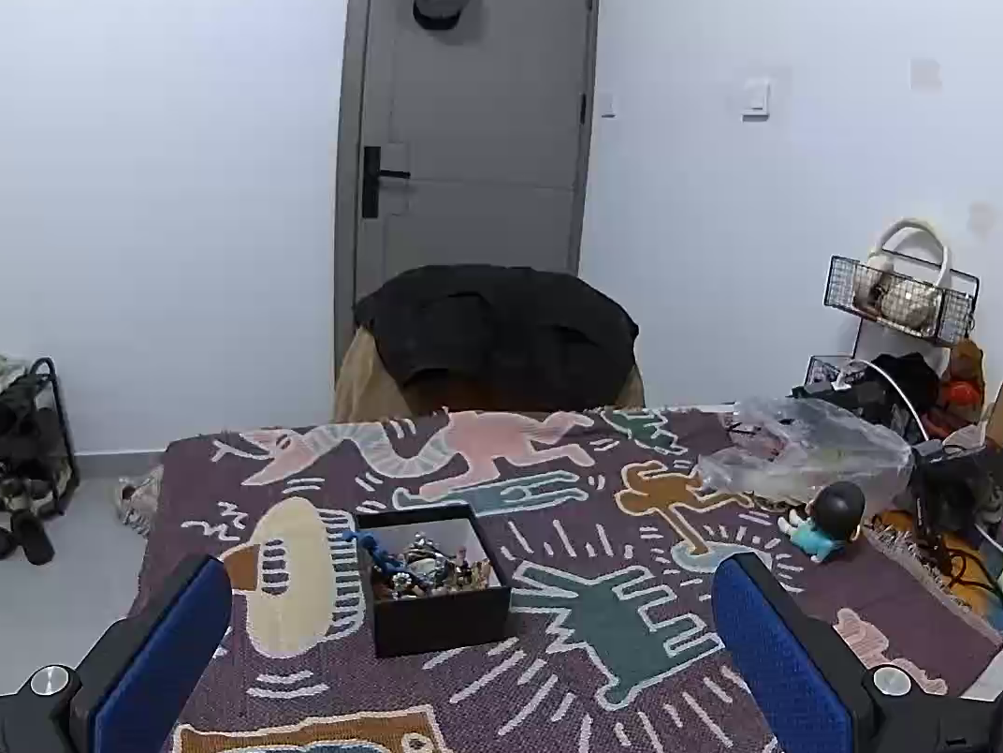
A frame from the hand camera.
**Does the small black box near (465, 618) lie farther from the camera than the black garment near (548, 343), or closer to it?**
Closer

**Assuming the black garment near (548, 343) stays put, should the small black box near (465, 618) be carried down or up in the picture to reach it?**
Up

